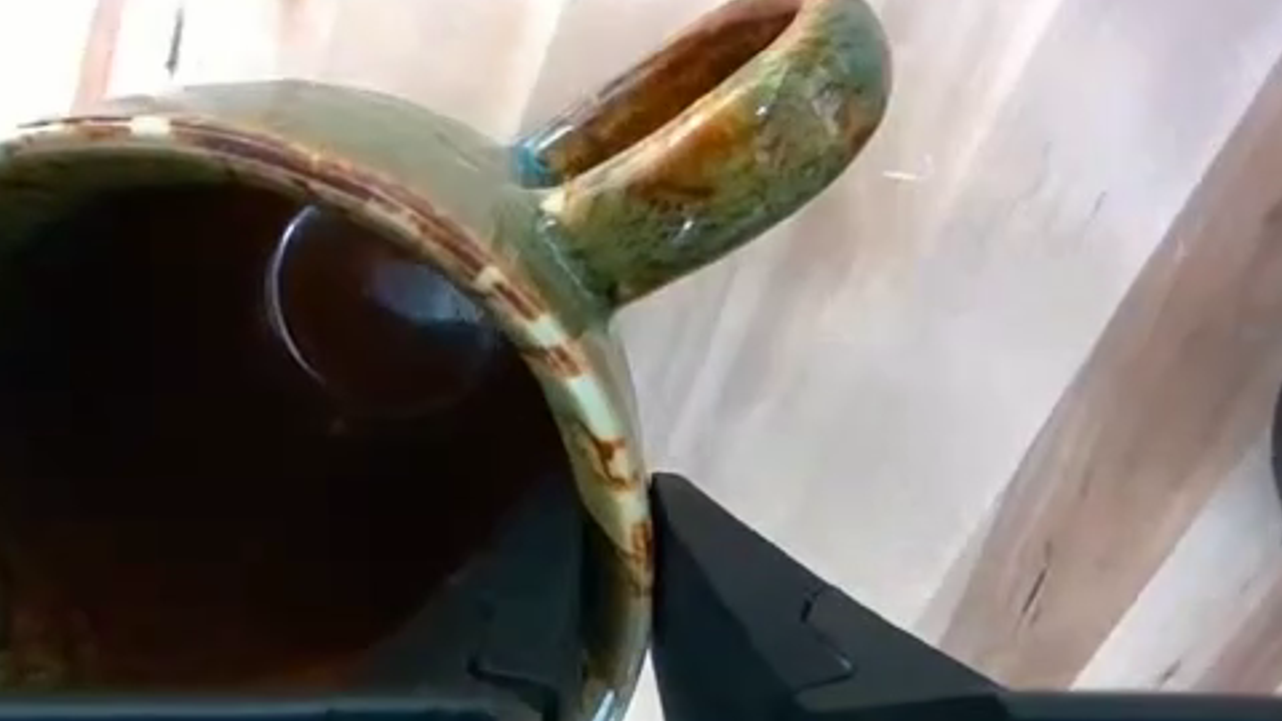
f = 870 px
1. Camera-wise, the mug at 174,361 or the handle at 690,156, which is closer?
The handle
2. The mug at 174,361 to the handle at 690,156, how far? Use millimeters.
97 millimeters
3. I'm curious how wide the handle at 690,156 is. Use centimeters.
4.6 centimeters
